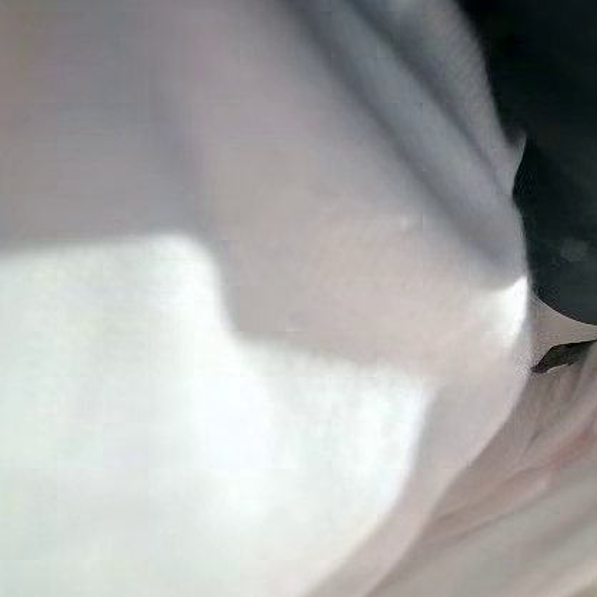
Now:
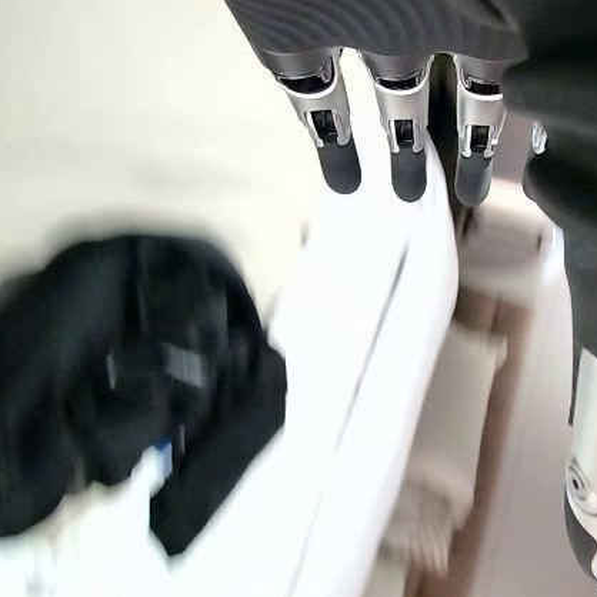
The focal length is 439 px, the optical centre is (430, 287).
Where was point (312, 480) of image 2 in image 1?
out of view
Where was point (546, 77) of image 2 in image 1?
on the gripper
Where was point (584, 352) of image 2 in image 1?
on the gripper
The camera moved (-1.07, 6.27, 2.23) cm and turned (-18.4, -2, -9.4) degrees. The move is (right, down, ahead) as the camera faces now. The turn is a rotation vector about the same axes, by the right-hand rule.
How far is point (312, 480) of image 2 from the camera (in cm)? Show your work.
In image 1: out of view, so can't triangulate
Estimated depth ≈ 81.8 cm
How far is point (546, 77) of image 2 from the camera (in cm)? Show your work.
In image 1: it moves with the camera, so can't triangulate
Estimated depth ≈ 5.7 cm
